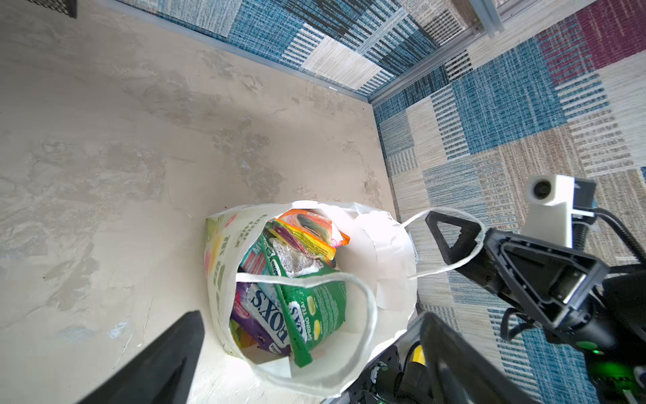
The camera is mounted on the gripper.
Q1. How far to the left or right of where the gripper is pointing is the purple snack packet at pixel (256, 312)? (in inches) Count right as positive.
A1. -2.3

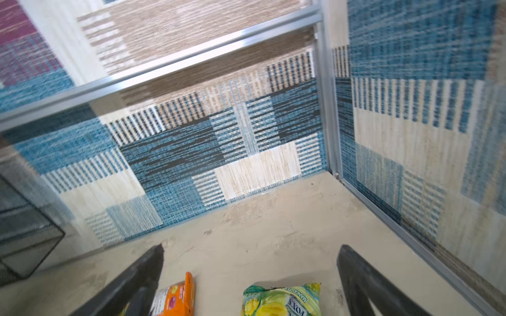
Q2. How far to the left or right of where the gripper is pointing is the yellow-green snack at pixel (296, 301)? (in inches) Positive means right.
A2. 2.5

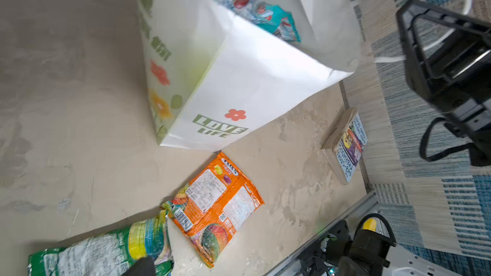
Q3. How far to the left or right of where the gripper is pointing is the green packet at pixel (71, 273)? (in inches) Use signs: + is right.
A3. -8.2

